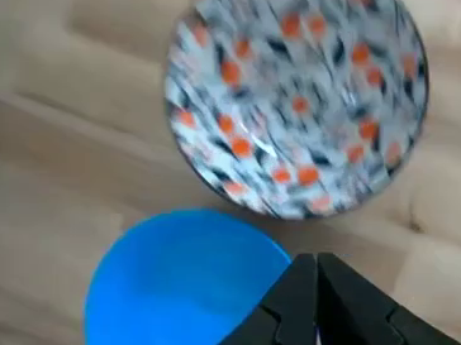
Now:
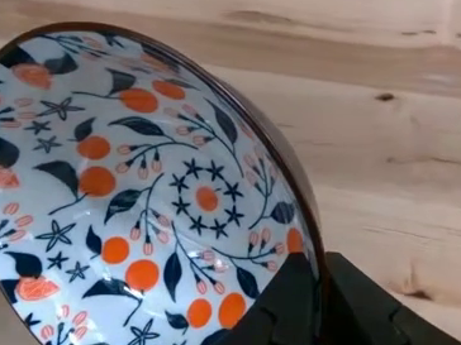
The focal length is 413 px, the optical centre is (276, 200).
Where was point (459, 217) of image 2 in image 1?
[450, 168]
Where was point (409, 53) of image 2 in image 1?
[431, 47]
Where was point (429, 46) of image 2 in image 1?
[445, 44]
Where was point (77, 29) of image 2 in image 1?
out of view
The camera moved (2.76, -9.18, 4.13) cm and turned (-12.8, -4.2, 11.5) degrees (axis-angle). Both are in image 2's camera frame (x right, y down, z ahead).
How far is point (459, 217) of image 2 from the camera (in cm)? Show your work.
Match in image 1: (450, 168)
Lens distortion: small
With the camera's turn undone = (450, 168) rotated by (12.8, 4.2, -11.5) degrees = (477, 28)
Shift in y = 28 - 217 = -189 px
Pixels from centre = 28 - 200 = -172 px
Depth = (focal length * move down - pixels from centre * move ahead) / shift = (413 * (-9.18) - (-172) * 4.13) / (-189) = (-3791.34 - (-710.36)) / (-189) = -3080.98 / (-189) = 16.3 cm
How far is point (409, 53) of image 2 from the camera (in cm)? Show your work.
Match in image 1: (431, 47)
Lens distortion: small
With the camera's turn undone = (431, 47) rotated by (12.8, 4.2, -11.5) degrees = (440, -114)
Shift in y = -114 - 53 = -167 px
Pixels from centre = -114 - 200 = -314 px
Depth = (focal length * move down - pixels from centre * move ahead) / shift = (413 * (-9.18) - (-314) * 4.13) / (-167) = (-3791.34 - (-1296.82)) / (-167) = -2494.52 / (-167) = 14.9 cm
